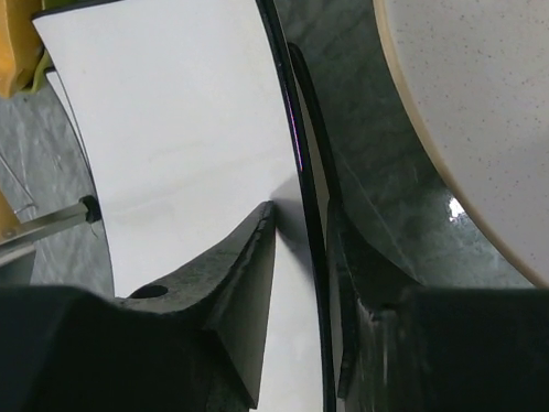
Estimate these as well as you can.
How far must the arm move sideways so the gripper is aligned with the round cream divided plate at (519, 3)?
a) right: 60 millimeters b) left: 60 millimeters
a)

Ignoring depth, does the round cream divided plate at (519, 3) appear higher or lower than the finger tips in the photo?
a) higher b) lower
a)

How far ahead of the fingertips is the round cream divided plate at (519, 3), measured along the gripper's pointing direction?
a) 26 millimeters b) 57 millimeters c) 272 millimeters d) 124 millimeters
a)

